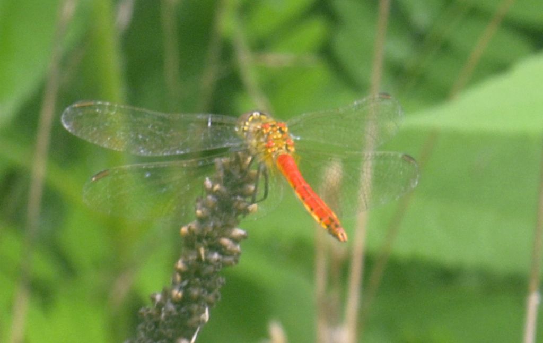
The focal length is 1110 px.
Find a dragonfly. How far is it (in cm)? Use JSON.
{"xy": [265, 139], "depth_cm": 17.4}
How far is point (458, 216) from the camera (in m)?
0.22
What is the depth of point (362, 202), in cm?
17.5
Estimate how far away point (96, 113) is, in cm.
17.5
